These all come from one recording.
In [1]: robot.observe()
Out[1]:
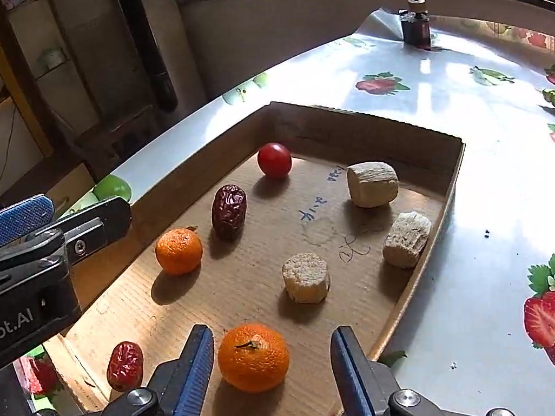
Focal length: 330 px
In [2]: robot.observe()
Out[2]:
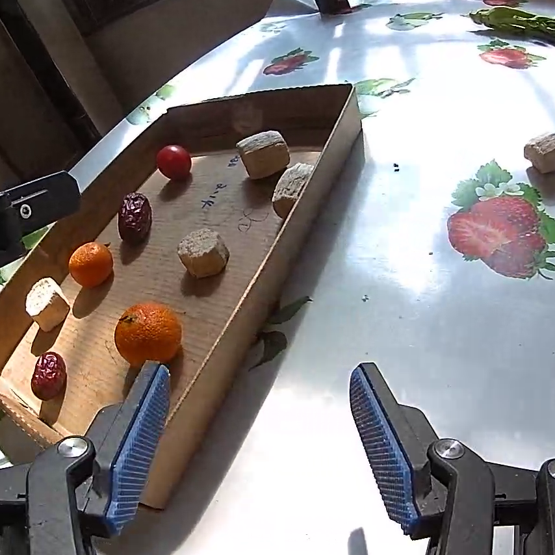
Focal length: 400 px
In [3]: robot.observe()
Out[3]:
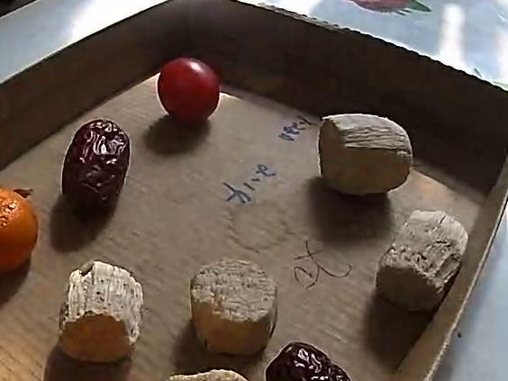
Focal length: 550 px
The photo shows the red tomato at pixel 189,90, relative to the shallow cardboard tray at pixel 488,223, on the left.
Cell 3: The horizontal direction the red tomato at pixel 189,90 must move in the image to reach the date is right.
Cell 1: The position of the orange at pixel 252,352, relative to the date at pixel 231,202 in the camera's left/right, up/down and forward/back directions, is 2 centimeters right, 8 centimeters down and 9 centimeters back.
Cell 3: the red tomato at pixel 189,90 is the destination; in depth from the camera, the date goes farther
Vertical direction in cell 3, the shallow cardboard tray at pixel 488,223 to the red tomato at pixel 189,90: up.
